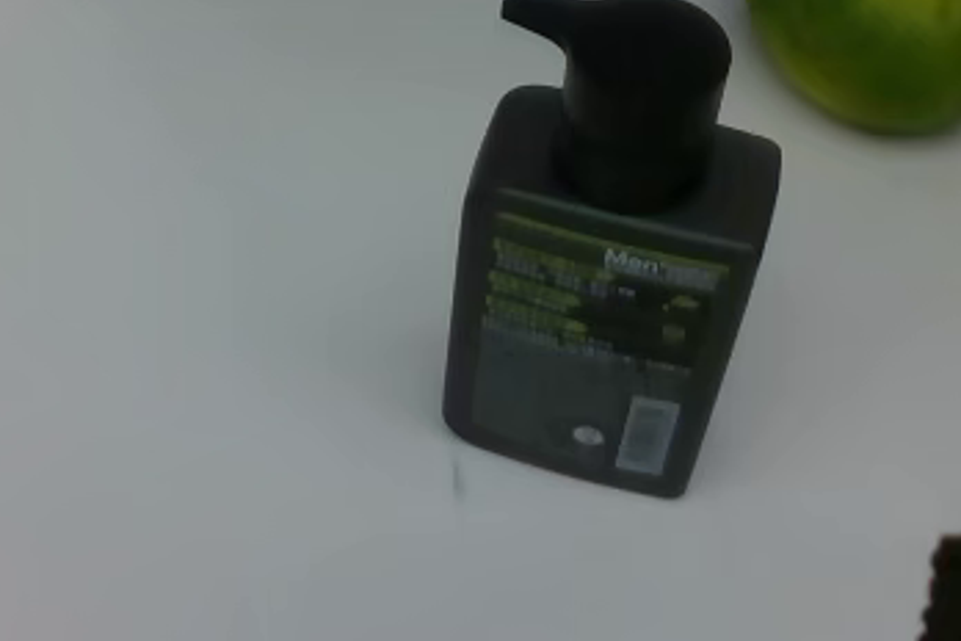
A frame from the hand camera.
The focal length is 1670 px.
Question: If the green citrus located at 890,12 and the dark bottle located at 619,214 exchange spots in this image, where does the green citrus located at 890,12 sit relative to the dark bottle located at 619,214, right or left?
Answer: left

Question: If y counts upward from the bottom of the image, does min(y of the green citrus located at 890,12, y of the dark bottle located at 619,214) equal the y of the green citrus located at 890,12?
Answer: no

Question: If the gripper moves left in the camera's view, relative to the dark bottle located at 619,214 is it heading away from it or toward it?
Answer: away from it

